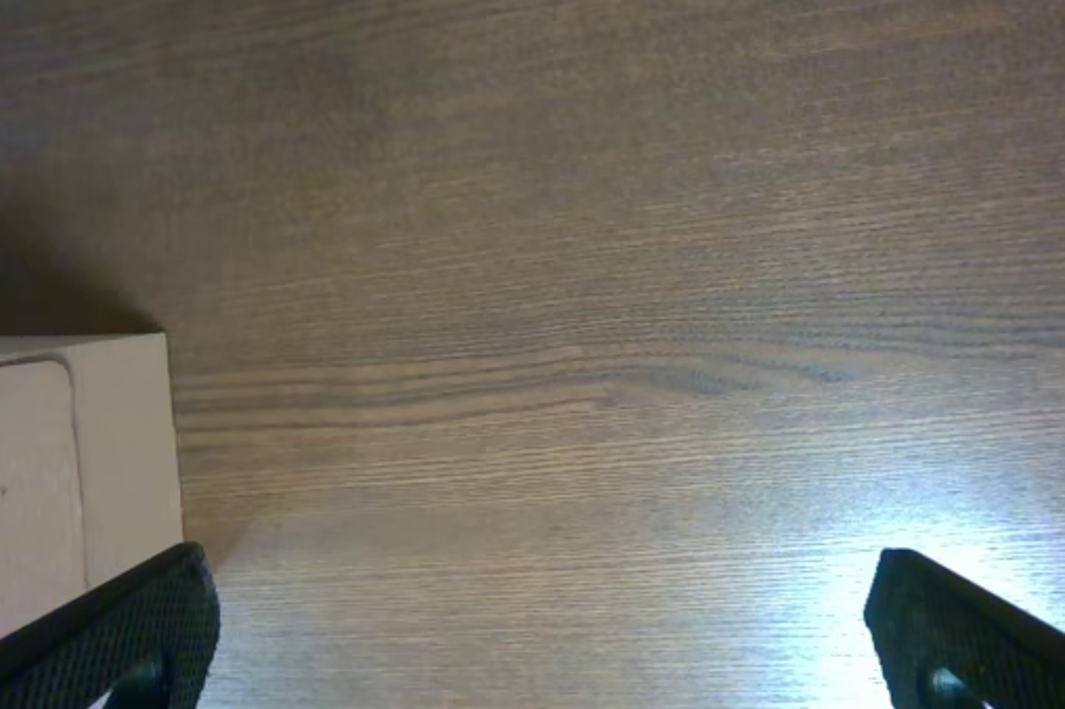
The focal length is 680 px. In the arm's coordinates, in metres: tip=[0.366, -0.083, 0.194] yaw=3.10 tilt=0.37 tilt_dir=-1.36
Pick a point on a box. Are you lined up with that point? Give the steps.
Box: at (30, 435)
Going straight down, the gripper lands at: (594, 376)
Offset right in the picture ≈ -0.198 m
Offset up in the picture ≈ -0.013 m
Picture right, in the arm's axes = (cos(yaw), sin(yaw)) = (cos(3.10), sin(3.10)) = (-0.999, 0.042)
Picture up, in the arm's axes = (-sin(yaw), cos(yaw)) = (-0.042, -0.999)
Move = offset right × picture right + offset up × picture up = -0.198 × (-0.999, 0.042) + (-0.013) × (-0.042, -0.999) = (0.198, 0.005) m
Target = tip + move = (0.366, -0.083) + (0.198, 0.005) = (0.564, -0.078) m
Distance to move = √(0.198² + 0.005²) = 0.198 m
Lined up (within 0.02 m)? 0.198 ≥ 0.02, so no
